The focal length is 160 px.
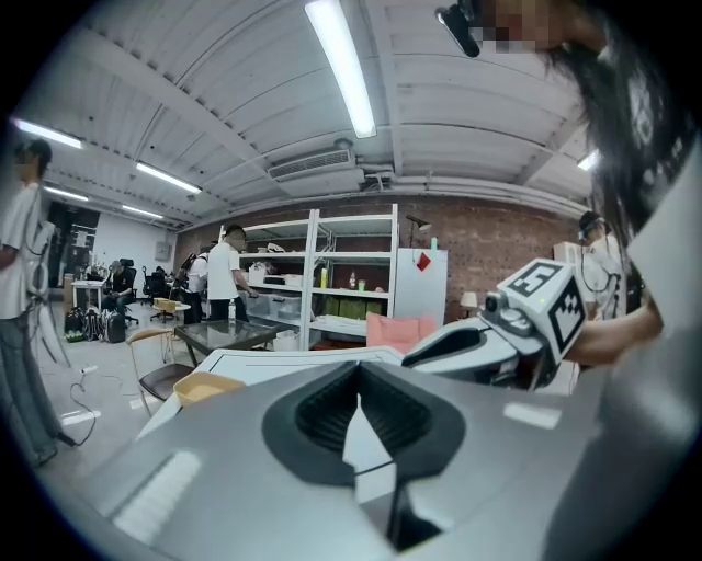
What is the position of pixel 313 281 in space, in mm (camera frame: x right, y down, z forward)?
(-592, 5, 2243)

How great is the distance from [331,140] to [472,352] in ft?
8.521

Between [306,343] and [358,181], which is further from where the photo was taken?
[358,181]

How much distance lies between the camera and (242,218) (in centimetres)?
330.9

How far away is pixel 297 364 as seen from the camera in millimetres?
572

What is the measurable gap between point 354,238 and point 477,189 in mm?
1978

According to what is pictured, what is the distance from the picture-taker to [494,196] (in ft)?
6.218

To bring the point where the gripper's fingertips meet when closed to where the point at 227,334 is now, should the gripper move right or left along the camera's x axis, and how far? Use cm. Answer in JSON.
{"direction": "left", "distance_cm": 99.8}

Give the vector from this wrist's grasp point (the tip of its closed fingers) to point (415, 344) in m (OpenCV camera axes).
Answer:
(0.520, 0.519, 1.269)

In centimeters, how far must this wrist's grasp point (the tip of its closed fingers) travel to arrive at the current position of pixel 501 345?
12.4

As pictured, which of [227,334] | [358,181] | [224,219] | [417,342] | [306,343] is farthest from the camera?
[224,219]

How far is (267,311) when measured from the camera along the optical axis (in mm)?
2071

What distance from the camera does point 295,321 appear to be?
1.991 meters

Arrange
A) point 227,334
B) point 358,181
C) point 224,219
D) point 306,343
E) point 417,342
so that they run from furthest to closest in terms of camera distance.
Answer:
point 224,219 > point 358,181 > point 306,343 > point 417,342 > point 227,334

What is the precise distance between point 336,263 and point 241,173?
2488 mm

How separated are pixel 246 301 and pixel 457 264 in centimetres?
314.5

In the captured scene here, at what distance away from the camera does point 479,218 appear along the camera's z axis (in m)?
2.104

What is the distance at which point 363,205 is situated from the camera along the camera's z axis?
2575 millimetres

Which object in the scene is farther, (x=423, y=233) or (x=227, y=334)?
(x=423, y=233)

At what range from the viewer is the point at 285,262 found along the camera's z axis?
270.5 cm

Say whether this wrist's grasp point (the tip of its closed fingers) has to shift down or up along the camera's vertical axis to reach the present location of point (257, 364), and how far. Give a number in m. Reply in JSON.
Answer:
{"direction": "down", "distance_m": 0.255}

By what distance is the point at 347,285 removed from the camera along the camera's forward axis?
250.2cm

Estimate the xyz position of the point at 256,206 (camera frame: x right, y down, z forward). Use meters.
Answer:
(-2.197, -1.639, 3.145)

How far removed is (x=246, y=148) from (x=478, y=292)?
12.732 ft

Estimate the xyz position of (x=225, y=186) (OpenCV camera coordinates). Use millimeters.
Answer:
(-2793, -2017, 2717)

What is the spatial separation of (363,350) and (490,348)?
73.1 centimetres

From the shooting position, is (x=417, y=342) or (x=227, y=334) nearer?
(x=227, y=334)
